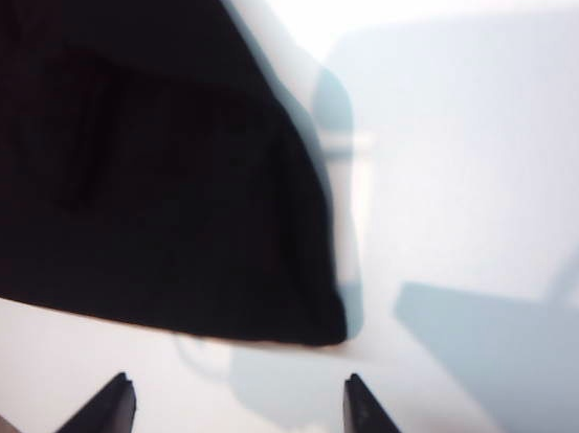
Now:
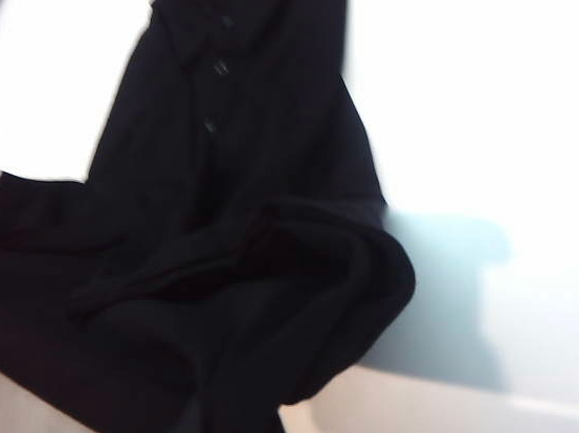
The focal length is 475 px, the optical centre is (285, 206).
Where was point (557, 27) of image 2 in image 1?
out of view
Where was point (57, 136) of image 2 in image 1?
out of view
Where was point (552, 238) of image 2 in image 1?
[358, 201]
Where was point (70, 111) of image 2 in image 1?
out of view
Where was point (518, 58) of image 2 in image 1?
out of view
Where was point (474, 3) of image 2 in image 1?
out of view
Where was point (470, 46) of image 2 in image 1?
out of view
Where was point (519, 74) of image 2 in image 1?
out of view
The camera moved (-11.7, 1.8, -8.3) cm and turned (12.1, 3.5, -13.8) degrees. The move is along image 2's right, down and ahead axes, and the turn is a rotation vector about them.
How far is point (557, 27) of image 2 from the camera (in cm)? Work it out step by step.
In image 1: out of view, so can't triangulate
Depth ≈ 24.6 cm
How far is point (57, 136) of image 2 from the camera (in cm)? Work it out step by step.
In image 1: out of view, so can't triangulate
Depth ≈ 54.8 cm
